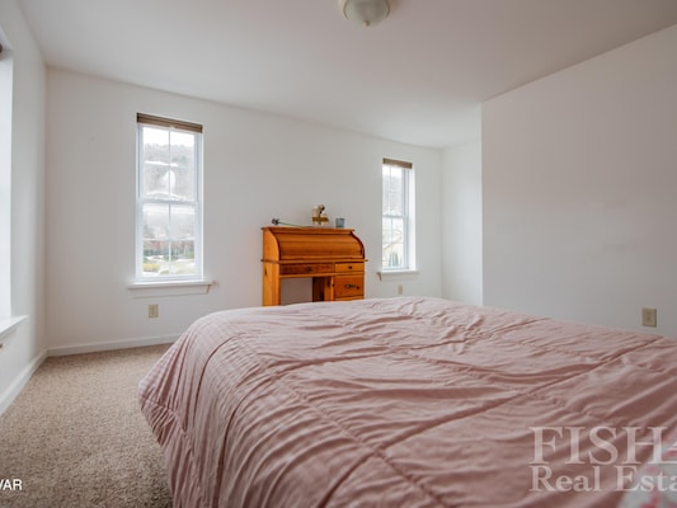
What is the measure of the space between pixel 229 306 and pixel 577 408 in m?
3.36

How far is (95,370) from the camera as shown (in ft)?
8.38

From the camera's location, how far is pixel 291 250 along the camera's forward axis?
351 cm

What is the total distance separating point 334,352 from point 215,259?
9.36 ft

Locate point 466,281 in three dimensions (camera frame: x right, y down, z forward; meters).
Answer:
(1.84, 0.39, 5.00)

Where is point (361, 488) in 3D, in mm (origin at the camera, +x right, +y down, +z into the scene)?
(30, 314, 461)

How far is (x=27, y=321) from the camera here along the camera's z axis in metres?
2.38

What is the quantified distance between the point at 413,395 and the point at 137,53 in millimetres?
3186

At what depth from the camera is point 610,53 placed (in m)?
2.66

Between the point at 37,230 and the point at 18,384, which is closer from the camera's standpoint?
the point at 18,384

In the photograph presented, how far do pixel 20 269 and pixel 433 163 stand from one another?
4924 millimetres

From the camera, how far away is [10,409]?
1.91m

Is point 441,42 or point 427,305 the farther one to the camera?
point 441,42

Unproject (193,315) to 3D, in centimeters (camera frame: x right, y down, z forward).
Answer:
(-146, 62, 342)

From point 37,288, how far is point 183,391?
2.33 meters

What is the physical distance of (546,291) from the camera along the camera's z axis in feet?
10.1

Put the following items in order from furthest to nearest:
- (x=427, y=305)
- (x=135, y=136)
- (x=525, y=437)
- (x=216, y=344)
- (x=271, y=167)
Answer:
1. (x=271, y=167)
2. (x=135, y=136)
3. (x=427, y=305)
4. (x=216, y=344)
5. (x=525, y=437)

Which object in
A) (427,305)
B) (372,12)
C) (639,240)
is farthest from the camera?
(639,240)

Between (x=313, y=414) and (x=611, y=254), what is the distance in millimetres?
2978

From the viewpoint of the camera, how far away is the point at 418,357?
3.27 ft

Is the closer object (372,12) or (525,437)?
(525,437)

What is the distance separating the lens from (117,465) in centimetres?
146

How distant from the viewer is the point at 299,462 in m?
0.53
